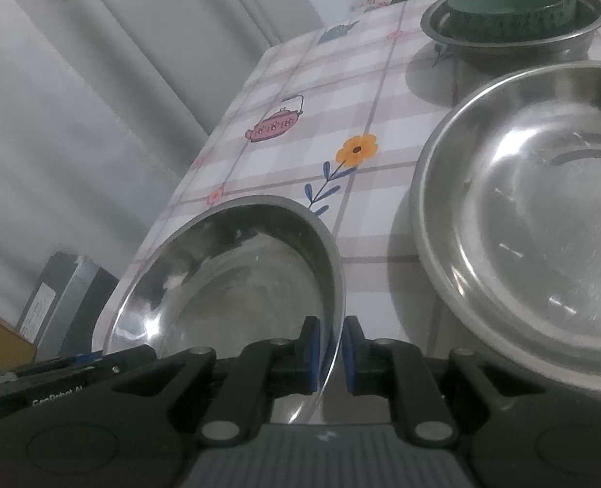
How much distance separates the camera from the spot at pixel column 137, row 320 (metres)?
Roughly 0.223 metres.
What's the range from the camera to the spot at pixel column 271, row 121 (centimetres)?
About 38.6 centimetres from the camera.
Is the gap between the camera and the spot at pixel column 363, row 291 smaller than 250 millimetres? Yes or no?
Yes.
